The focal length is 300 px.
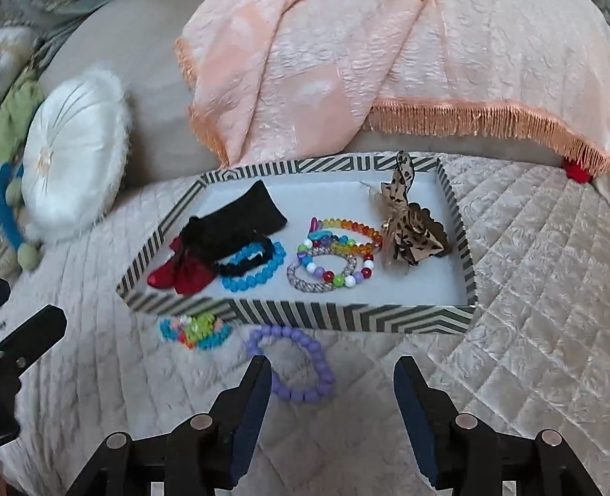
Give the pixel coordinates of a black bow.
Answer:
(233,225)

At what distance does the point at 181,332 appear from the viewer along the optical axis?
0.242 meters

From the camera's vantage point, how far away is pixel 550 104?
0.997ft

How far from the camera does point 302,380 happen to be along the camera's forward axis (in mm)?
196

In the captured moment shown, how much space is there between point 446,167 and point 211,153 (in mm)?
420

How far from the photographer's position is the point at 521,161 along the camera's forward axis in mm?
405

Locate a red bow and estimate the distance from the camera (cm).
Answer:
(182, 274), 29.0 cm

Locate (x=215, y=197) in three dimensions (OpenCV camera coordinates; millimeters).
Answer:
(-132, -77, 427)

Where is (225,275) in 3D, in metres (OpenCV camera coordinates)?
(-0.077, 0.026, 0.283)

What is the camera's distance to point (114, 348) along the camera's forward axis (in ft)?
0.826

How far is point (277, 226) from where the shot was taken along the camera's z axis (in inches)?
12.73

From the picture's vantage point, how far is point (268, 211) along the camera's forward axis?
0.315 m

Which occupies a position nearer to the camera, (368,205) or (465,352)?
(465,352)

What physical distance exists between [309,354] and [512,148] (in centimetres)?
45.6

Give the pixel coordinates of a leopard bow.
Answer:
(408, 235)

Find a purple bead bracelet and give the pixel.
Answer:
[296,361]

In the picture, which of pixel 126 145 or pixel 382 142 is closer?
pixel 382 142

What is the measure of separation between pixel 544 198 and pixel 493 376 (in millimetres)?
280

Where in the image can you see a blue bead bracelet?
(253, 278)

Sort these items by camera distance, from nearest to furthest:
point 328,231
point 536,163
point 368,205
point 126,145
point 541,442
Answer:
point 541,442
point 328,231
point 368,205
point 536,163
point 126,145

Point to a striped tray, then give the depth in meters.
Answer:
(306,320), 0.217 meters

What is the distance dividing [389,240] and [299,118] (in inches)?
11.57

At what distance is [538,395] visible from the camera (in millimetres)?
140
